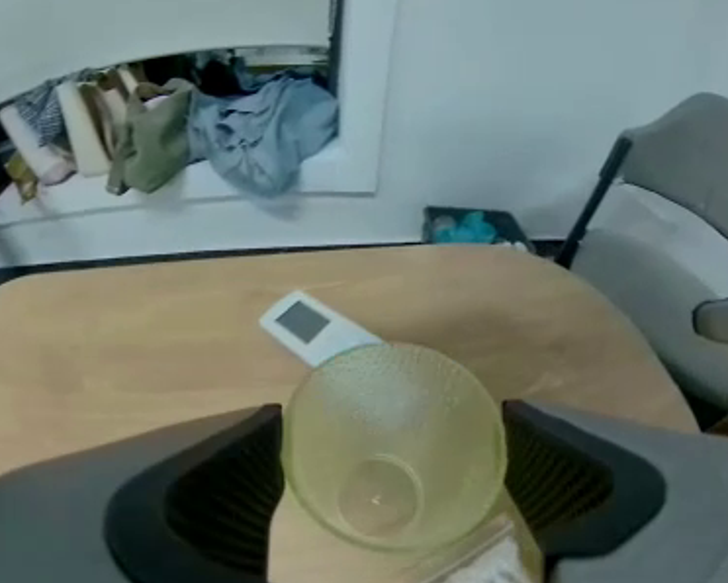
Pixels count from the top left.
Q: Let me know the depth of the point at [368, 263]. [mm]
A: 351 mm
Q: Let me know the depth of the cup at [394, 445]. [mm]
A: 103 mm
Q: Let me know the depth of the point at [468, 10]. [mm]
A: 436 mm
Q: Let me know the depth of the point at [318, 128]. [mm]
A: 680 mm
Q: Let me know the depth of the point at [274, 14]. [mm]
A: 545 mm
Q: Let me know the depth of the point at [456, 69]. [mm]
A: 535 mm
